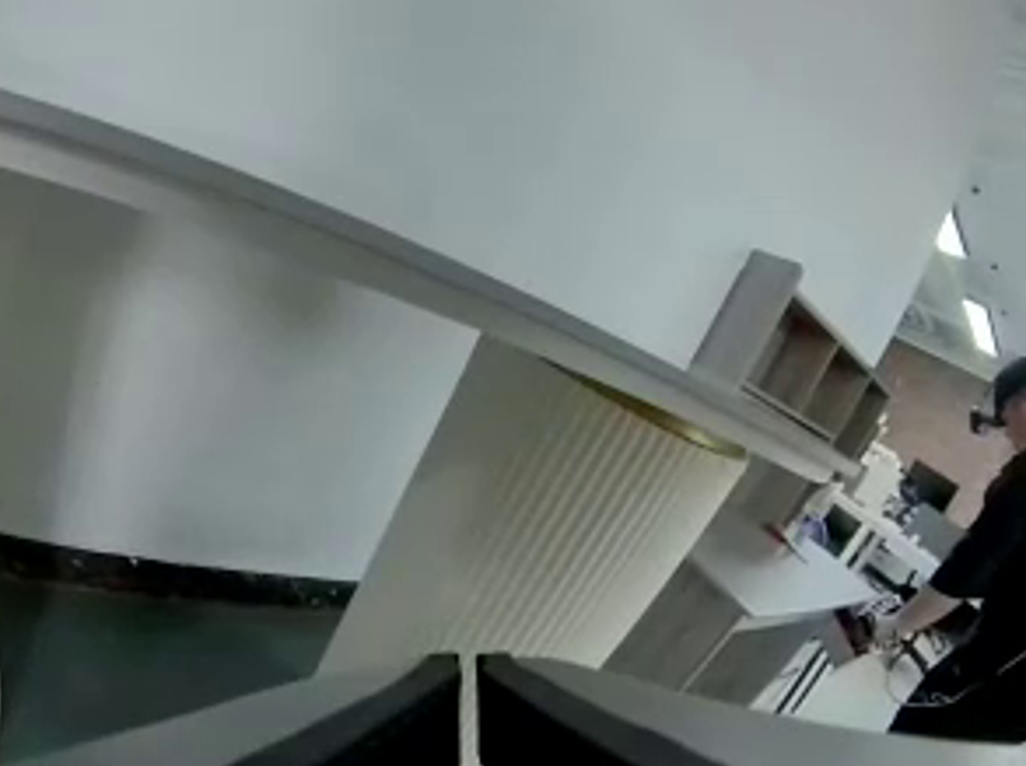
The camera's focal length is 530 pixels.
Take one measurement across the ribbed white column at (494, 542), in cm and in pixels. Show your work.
Actual size: about 24.7 cm
Edge pixels: (403, 497), (638, 614)
Size in pixels = sqrt((638 - 403)^2 + (614 - 497)^2) = 263 px
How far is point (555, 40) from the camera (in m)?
0.64
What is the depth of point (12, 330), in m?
0.55
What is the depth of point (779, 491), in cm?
136.0
